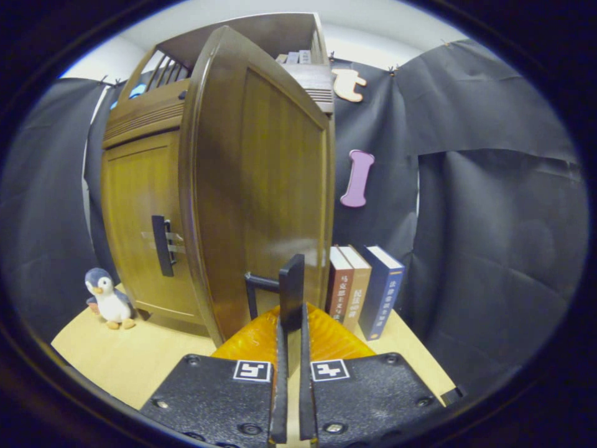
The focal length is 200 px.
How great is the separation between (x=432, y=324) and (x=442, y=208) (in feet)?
1.980

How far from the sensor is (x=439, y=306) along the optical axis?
2.106 ft

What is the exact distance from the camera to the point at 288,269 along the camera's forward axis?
0.346ft

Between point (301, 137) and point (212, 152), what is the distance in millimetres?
143

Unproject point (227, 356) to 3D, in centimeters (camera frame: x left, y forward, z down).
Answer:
(3.2, 6.8, 6.9)

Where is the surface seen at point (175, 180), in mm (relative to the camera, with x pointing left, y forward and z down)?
(239, 326, -98)

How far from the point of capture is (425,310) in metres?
0.741

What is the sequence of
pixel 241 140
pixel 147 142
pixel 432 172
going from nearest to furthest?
pixel 241 140, pixel 147 142, pixel 432 172

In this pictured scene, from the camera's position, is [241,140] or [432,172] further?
[432,172]

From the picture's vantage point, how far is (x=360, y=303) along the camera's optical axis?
16.92 inches

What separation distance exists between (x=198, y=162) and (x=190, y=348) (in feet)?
1.901

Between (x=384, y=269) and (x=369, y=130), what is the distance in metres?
0.811

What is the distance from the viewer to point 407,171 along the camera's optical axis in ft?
3.068

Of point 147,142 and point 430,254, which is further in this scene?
point 430,254

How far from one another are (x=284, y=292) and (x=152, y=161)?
408 millimetres

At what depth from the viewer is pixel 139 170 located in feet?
1.022

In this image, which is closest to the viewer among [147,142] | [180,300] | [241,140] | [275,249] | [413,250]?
[241,140]

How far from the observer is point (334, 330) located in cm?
9.5

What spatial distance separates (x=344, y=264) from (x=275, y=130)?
0.360 meters

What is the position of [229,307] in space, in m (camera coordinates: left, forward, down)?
(0.046, 0.116, 0.063)

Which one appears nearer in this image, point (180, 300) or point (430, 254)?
point (180, 300)

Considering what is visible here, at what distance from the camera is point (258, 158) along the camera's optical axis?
13.6cm

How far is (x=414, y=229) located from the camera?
100.2 cm
